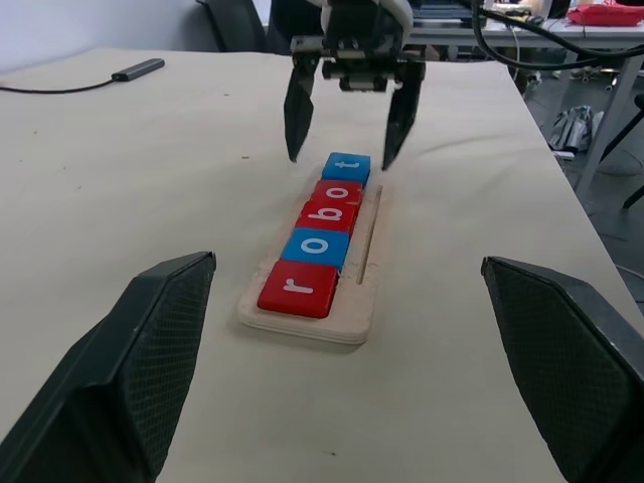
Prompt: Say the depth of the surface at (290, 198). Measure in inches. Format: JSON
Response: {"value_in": 12.2}

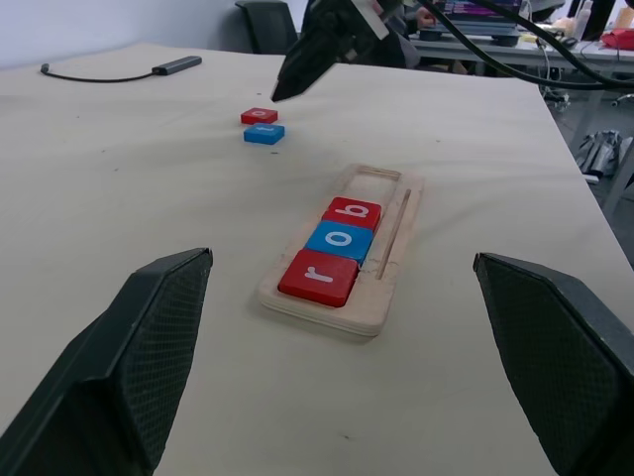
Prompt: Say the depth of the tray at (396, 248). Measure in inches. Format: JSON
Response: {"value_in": 9.5}

